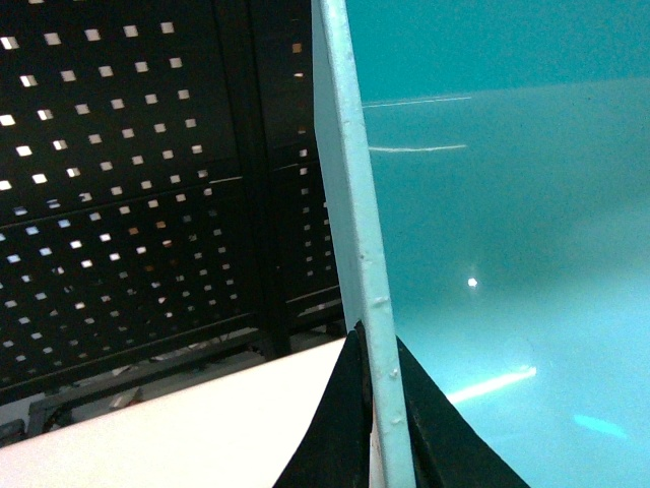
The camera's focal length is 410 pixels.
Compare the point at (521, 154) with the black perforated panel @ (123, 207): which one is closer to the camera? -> point at (521, 154)
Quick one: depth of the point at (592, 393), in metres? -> 0.161
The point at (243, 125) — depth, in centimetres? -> 56.3
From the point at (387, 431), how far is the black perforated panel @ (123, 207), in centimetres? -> 59.8
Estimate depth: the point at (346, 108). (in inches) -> 2.5
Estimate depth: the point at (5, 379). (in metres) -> 0.623
